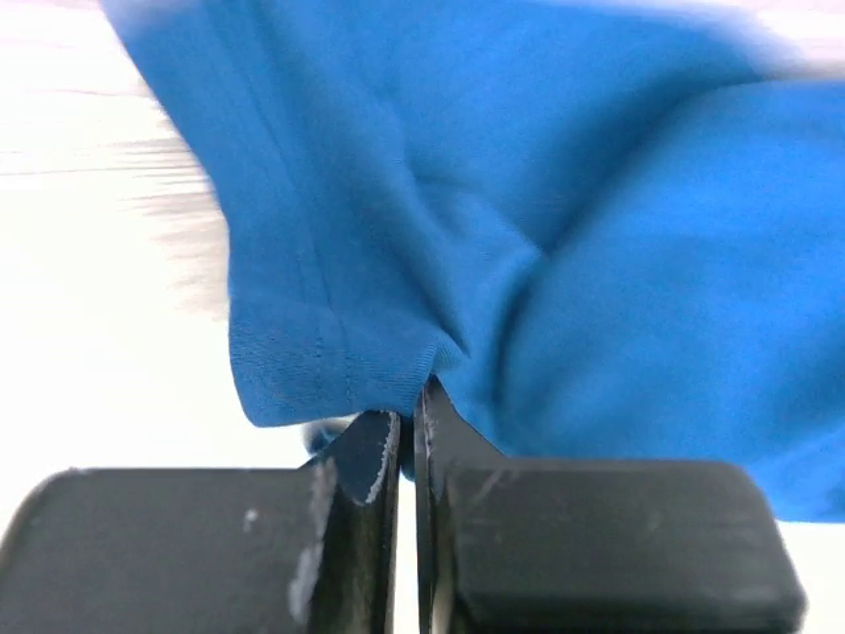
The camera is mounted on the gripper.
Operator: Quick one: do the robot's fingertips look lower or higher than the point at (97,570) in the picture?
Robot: higher
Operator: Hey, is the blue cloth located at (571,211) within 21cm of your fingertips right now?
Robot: yes
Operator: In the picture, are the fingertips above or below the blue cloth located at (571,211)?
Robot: below
